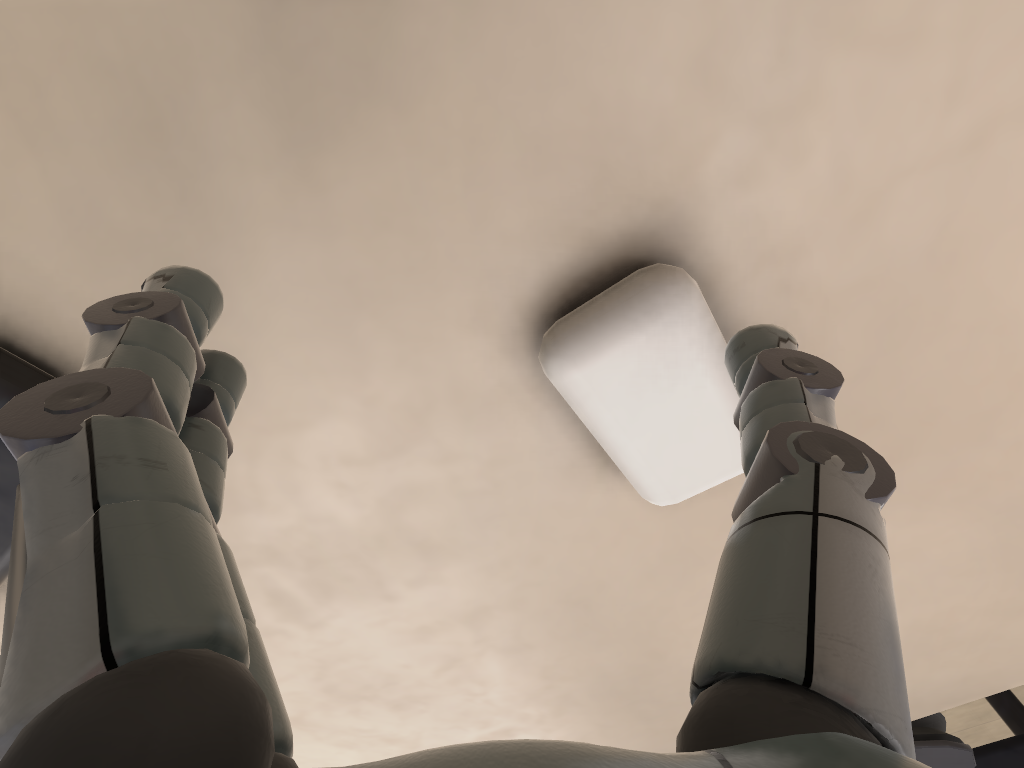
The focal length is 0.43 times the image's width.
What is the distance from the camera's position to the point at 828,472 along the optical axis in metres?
0.075

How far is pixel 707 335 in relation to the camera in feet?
0.548

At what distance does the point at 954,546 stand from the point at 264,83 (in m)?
0.425

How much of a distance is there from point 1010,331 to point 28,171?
0.381 m

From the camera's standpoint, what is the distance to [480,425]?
0.717ft

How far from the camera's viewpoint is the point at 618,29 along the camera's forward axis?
0.139m

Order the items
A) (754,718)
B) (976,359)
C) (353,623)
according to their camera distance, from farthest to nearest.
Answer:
(353,623) > (976,359) > (754,718)

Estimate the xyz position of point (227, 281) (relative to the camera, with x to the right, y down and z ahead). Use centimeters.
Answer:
(-10.6, -3.8, 17.5)

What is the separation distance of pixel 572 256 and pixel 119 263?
0.540 feet

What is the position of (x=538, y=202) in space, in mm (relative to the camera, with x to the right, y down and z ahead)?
(9, -64, 165)

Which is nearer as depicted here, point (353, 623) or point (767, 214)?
point (767, 214)

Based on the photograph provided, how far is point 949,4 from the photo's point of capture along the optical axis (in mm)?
140

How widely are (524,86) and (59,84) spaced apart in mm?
139

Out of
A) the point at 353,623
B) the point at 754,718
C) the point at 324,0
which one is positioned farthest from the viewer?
the point at 353,623

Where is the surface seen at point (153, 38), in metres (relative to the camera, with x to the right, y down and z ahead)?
(-0.103, -0.099, 0.135)

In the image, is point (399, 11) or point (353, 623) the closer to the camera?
point (399, 11)

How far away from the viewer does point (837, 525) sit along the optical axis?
0.217ft

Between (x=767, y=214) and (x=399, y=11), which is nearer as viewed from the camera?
(x=399, y=11)

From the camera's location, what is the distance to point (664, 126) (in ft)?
0.505

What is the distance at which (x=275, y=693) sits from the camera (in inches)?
2.46

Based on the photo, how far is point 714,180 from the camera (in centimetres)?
16.4

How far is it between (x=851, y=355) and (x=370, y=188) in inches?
8.32

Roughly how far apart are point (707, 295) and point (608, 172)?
65mm
